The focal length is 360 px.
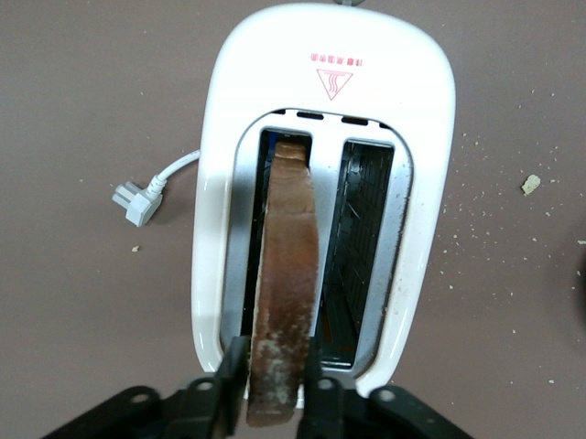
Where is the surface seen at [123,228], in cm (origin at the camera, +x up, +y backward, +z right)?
(-0.5, -34.7, -17.0)

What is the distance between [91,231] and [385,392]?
33.5cm

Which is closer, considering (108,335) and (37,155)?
(37,155)

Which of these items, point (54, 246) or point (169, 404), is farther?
point (54, 246)

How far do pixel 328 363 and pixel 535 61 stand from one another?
31.4 cm

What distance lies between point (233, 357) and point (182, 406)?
0.04 metres

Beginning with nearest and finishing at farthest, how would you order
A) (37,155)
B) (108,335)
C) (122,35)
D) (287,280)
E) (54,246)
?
1. (287,280)
2. (122,35)
3. (37,155)
4. (54,246)
5. (108,335)

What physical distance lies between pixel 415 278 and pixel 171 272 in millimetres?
255

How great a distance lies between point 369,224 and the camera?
7.67 inches

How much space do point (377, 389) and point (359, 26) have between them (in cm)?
15.1

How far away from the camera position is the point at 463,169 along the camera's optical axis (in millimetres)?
334

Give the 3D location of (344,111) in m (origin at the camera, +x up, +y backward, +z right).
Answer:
(0.053, -0.168, 0.023)

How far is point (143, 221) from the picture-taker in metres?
0.33

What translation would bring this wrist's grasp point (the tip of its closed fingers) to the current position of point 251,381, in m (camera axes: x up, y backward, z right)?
(0.008, 0.043, -0.005)

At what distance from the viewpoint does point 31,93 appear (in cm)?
31.8

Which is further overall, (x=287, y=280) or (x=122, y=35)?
(x=122, y=35)

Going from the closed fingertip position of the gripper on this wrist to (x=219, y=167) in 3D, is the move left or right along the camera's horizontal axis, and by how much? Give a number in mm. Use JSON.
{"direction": "left", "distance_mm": 27}

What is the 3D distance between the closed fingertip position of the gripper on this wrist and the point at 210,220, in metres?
0.07

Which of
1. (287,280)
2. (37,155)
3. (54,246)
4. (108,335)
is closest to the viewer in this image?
(287,280)

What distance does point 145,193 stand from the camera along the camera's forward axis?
0.32 m

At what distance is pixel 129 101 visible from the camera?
1.047 ft

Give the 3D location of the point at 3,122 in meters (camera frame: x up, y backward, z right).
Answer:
(0.093, -0.324, -0.269)

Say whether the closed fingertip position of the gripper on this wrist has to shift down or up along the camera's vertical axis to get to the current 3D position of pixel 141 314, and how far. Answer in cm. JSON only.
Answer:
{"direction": "down", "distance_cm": 3.3}

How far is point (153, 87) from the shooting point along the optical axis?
31.6 centimetres

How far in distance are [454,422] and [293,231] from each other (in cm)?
40.2

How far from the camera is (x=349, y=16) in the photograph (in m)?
0.16

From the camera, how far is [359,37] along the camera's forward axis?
0.16m
